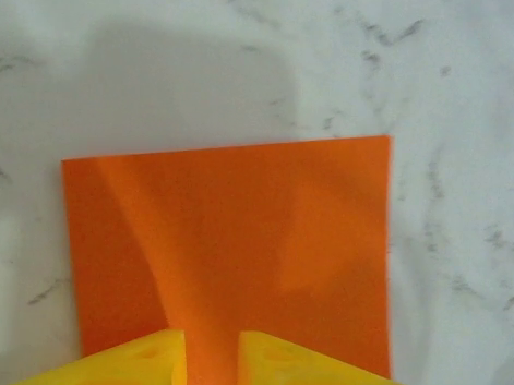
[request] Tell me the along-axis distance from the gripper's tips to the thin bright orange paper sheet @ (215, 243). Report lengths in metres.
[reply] 0.012 metres
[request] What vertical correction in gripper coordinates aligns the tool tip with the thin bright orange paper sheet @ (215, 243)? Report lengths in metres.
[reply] 0.021 metres up
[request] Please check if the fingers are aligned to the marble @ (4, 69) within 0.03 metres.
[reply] no
